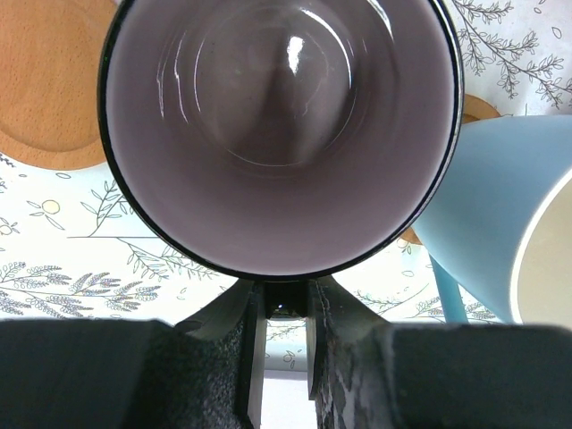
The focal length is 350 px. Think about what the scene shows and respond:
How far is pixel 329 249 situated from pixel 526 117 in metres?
0.100

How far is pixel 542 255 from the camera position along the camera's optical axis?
16.2cm

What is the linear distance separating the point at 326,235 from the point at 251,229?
0.025 metres

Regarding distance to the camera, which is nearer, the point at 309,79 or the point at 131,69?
the point at 131,69

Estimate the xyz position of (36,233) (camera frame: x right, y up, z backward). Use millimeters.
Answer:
(-137, -8, -188)

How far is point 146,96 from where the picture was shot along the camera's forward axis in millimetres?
102

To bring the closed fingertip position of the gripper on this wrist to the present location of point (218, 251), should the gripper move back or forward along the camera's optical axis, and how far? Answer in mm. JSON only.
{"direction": "back", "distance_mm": 46}

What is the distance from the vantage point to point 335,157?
0.140 meters

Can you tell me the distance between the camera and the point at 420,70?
3.90 inches

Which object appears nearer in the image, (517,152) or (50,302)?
(517,152)

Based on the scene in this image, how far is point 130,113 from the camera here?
9.3 cm

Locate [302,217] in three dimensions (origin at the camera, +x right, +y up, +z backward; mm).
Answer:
(5, 0, -120)

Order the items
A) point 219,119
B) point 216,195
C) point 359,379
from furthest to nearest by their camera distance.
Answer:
point 219,119, point 216,195, point 359,379

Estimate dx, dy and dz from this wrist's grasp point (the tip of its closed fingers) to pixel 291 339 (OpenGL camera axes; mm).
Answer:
(2, -62, -84)

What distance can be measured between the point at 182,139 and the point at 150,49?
1.30 inches

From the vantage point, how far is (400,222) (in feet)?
0.324

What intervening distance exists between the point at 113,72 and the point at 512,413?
96mm

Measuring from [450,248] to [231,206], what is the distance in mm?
89

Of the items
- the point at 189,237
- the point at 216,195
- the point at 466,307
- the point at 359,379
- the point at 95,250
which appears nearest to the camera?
the point at 359,379

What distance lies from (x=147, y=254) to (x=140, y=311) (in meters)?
0.039

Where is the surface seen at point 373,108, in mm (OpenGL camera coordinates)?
(31, 40, -127)

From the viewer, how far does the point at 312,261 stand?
0.105 metres

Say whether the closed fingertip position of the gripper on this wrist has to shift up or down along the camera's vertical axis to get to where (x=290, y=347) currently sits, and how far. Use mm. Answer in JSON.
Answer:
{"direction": "down", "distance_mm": 68}

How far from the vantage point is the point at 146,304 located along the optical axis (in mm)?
210

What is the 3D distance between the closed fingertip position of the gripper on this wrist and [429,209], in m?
0.069

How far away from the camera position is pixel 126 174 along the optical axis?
0.299 feet

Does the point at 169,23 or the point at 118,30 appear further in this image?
the point at 169,23
